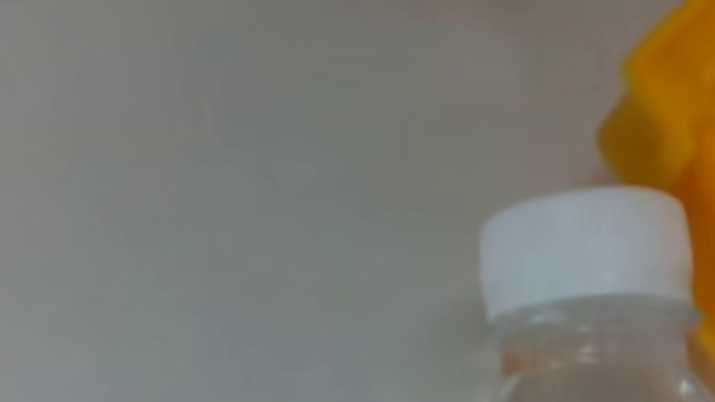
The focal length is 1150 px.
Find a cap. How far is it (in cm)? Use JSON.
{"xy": [611, 241], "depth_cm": 16.9}
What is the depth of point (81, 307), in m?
0.22
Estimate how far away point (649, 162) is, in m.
0.18
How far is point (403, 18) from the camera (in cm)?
23.4
